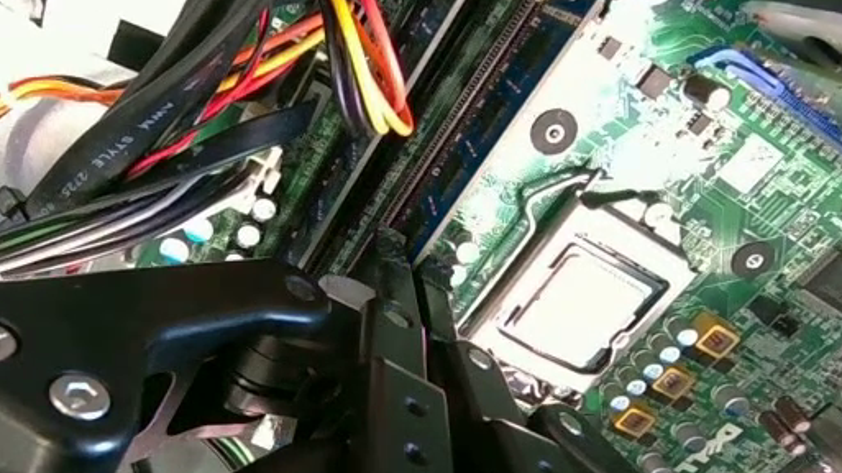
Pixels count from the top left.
Prompt: width of the processor socket? (Unit: inches) Return JSON.
Response: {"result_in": 2.1}

Prompt: Depth reading at the processor socket? (Unit: inches) Return JSON.
Response: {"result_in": 7.4}

